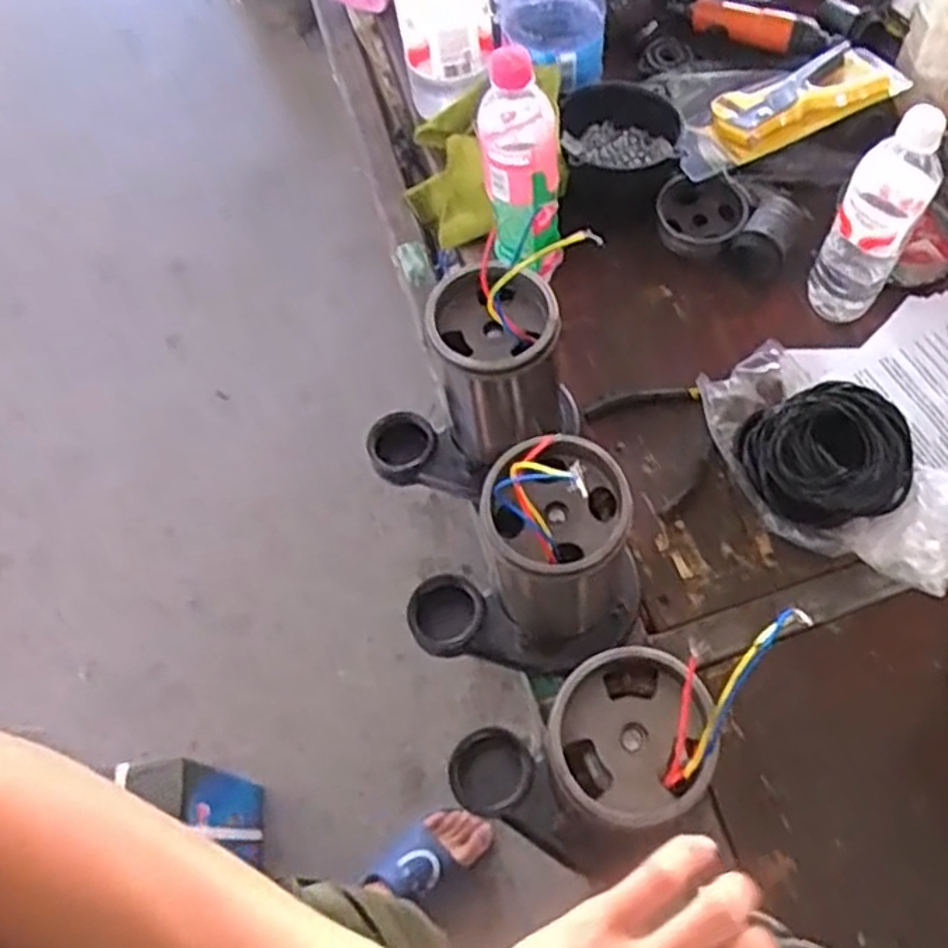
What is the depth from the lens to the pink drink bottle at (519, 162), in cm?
73.1
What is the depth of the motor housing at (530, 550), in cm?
59.4
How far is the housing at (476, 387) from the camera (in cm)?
64.7
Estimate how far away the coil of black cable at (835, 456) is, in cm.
71.1
